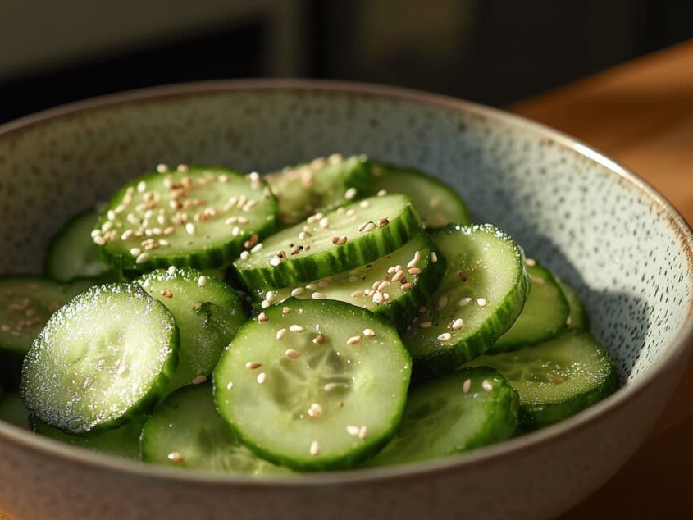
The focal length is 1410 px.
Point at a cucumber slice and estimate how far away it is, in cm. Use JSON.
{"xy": [313, 385], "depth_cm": 31.8}
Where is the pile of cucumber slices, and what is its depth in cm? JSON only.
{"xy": [282, 326], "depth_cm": 33.1}
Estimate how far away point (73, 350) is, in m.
0.344
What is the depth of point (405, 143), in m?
0.450
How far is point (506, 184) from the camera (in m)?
0.431
